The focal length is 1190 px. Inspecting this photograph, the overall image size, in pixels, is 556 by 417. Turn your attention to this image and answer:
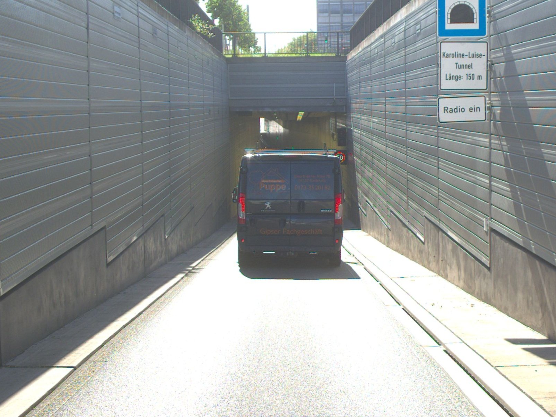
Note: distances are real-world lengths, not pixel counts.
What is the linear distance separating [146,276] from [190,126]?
863 centimetres

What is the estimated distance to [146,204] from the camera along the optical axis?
61.4ft

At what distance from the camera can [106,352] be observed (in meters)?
11.0

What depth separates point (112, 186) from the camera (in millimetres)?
15395

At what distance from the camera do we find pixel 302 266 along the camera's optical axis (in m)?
23.1

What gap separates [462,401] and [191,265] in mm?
14101

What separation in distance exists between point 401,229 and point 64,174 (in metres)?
16.9

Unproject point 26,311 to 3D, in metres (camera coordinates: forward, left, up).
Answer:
(10.45, 2.20, -0.90)

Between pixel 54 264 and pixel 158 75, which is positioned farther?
pixel 158 75

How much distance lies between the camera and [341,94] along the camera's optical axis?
4934 cm

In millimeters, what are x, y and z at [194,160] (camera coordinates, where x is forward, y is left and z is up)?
(27695, 1939, 1119)

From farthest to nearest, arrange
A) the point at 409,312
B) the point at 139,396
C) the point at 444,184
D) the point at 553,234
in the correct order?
the point at 444,184 > the point at 409,312 > the point at 553,234 > the point at 139,396

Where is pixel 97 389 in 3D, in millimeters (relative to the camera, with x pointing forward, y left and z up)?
(9093, 1376, -1368)

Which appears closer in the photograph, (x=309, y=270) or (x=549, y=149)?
(x=549, y=149)

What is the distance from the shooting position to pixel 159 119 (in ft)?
67.6

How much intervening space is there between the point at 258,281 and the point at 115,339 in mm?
7797

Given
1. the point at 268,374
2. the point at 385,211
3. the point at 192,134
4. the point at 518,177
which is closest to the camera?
the point at 268,374

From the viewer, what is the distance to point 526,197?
12.8 m

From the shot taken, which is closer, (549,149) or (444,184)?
(549,149)

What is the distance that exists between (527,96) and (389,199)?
19.8 m

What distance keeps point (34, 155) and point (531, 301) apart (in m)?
5.44

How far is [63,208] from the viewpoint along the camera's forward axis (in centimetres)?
1216

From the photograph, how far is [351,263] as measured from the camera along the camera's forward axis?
23.6m
